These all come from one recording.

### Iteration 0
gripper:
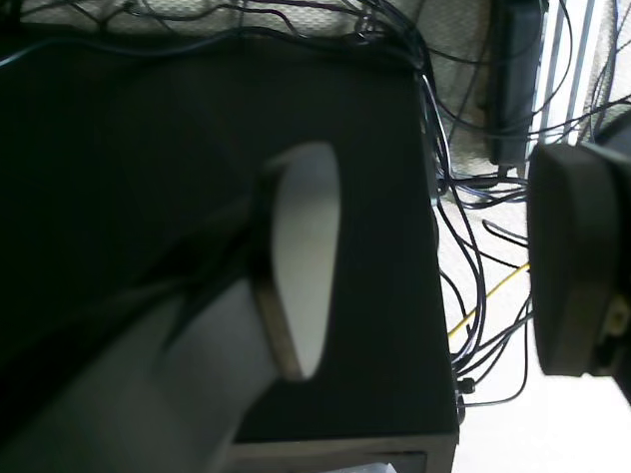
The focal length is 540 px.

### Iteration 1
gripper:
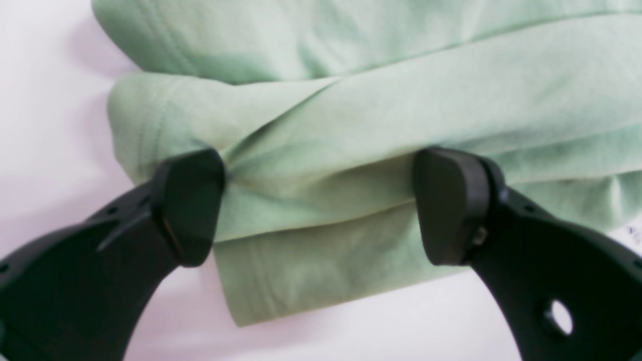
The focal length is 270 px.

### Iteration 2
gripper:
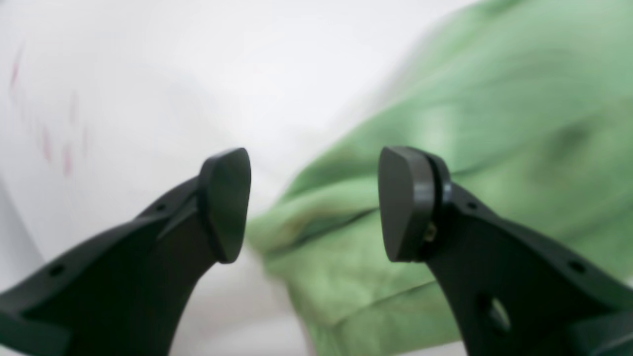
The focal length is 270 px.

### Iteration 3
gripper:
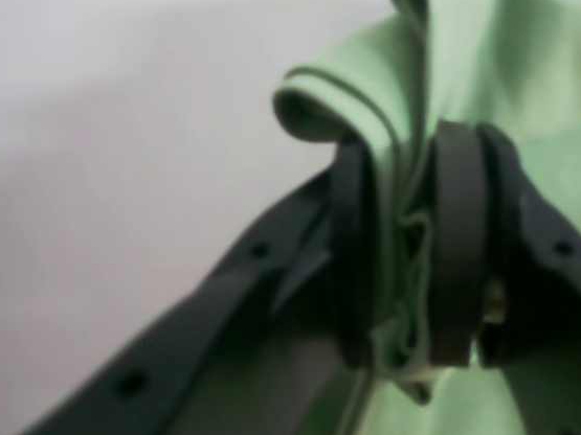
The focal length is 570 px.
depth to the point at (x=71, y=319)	0.210m
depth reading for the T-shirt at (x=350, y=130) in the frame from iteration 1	0.094m
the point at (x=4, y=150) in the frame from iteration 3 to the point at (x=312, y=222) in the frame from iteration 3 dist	0.142m
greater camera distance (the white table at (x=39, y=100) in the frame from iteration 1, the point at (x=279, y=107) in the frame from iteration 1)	The white table at (x=39, y=100) in the frame from iteration 1
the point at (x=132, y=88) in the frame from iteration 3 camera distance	0.186m
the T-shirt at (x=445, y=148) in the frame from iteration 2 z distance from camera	0.178m
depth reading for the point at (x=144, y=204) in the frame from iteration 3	0.194m
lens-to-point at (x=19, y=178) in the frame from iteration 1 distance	0.137m
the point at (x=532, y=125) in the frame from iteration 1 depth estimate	0.095m
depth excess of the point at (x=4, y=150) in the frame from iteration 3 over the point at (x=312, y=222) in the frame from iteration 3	0.107m
